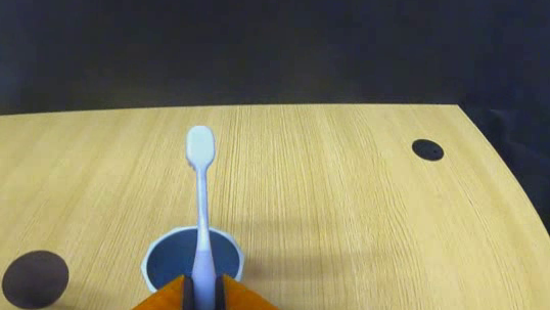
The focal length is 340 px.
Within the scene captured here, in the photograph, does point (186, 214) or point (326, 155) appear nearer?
point (186, 214)

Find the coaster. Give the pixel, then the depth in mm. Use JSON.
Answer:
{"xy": [35, 279], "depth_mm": 271}

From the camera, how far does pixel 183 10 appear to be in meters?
0.404

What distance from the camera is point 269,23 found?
1.399 ft

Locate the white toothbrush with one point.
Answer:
[200,195]

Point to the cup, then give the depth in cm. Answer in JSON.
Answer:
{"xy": [178, 255], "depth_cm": 24.0}

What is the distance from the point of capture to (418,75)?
494 mm

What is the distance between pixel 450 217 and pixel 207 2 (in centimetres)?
44.3

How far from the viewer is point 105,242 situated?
329 mm

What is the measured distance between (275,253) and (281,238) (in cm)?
2.1

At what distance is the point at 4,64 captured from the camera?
44.1 cm

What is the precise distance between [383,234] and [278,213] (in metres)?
0.125

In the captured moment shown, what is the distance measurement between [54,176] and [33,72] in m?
0.244

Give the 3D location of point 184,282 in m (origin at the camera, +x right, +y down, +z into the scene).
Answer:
(-0.036, 0.063, 0.128)

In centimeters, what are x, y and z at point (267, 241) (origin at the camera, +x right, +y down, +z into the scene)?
(-0.5, 10.5, 34.3)

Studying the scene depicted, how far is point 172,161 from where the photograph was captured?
17.60 inches

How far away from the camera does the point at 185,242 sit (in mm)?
241

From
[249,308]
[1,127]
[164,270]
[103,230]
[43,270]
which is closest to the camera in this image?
[249,308]

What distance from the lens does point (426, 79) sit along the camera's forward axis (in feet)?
1.636

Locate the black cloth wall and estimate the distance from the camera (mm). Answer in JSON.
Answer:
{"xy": [196, 32], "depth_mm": 434}

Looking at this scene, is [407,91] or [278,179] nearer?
[278,179]
